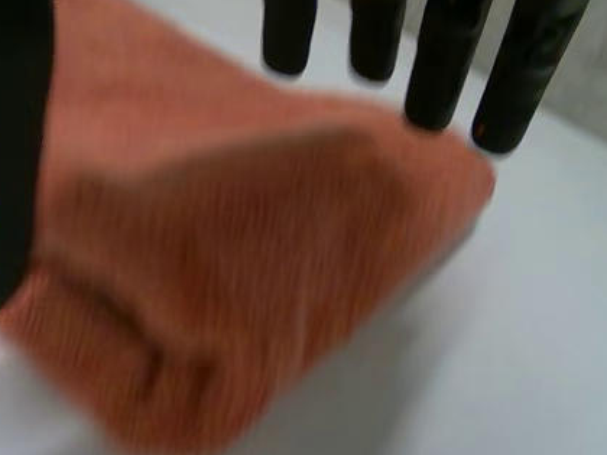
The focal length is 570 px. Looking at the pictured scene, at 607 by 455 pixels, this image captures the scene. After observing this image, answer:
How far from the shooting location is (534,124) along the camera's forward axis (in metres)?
0.581

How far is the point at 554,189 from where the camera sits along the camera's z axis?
0.493 meters

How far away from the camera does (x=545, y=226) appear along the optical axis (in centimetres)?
44.7

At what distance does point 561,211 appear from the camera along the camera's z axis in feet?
1.543

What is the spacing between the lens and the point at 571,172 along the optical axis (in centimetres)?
52.8

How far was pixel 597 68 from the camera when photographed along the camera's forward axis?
59.2 centimetres

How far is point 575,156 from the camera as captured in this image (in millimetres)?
555

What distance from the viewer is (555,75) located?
24.09 inches
